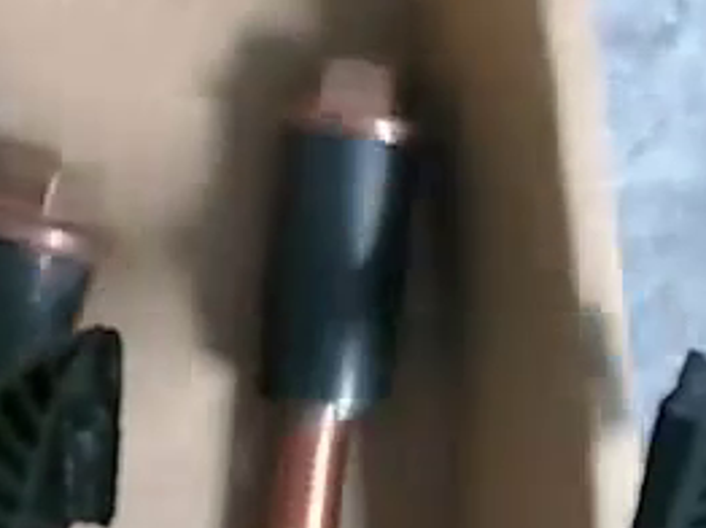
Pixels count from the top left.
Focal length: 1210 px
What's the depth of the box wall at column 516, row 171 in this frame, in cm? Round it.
15 cm
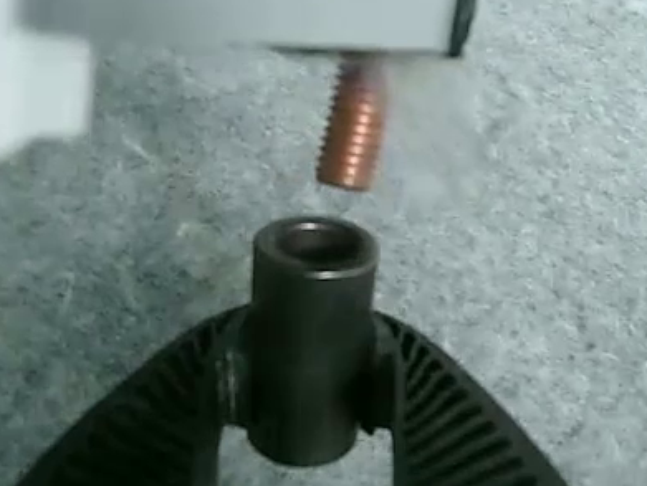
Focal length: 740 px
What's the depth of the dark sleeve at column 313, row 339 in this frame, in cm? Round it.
11 cm
